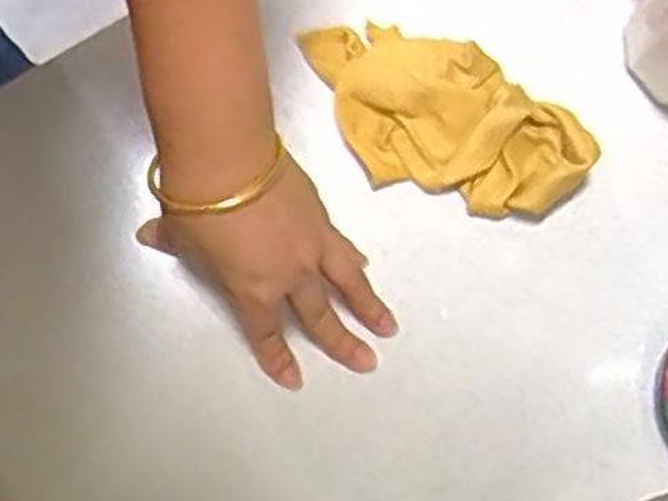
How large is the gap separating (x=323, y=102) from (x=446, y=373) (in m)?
0.163

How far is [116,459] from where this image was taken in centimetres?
50.1

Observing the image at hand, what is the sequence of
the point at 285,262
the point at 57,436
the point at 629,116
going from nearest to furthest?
the point at 285,262, the point at 57,436, the point at 629,116

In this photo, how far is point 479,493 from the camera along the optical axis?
52.1 centimetres

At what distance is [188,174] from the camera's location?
0.413 meters

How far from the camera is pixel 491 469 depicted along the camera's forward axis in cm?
52.4

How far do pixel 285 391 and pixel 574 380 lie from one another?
0.508 feet

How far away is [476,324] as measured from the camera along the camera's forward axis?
1.744 ft

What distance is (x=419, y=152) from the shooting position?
1.734 feet

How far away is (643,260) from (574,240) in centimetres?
4.1

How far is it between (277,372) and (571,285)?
0.168m

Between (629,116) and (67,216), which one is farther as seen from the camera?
(629,116)

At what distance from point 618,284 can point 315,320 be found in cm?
17.4

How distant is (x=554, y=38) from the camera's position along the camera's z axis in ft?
1.829

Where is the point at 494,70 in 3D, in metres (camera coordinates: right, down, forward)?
(0.088, -0.100, 0.534)

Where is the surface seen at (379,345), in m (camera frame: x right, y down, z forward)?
(0.024, 0.051, 0.524)

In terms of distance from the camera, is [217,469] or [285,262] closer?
[285,262]

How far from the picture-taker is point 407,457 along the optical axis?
1.715 ft

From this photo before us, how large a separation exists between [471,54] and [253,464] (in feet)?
0.816

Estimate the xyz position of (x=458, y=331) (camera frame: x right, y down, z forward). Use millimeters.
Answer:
(67, 44, 531)

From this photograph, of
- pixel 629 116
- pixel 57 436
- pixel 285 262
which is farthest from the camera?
pixel 629 116

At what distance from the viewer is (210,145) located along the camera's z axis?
409 mm
